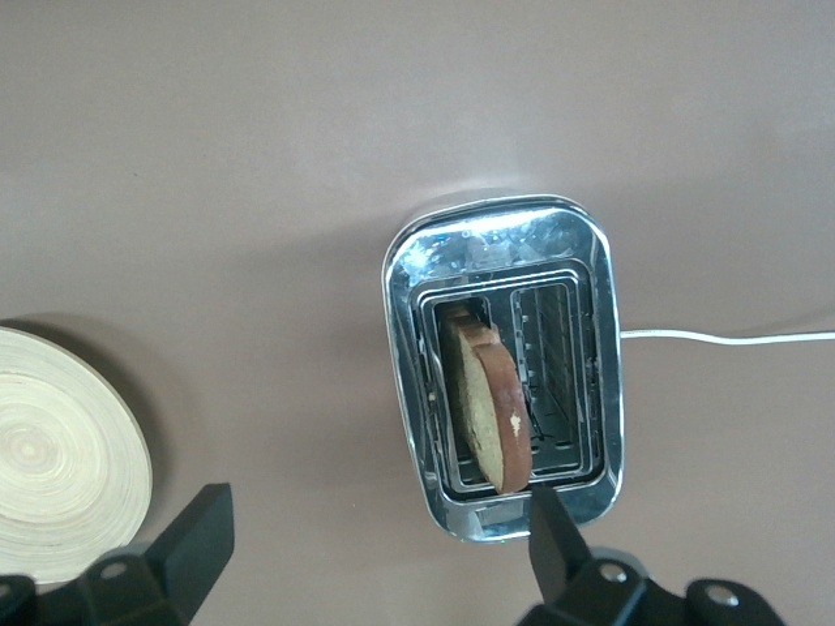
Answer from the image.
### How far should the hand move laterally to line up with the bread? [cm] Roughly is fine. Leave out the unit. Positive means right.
+5

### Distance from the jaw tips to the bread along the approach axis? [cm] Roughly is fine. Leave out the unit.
15

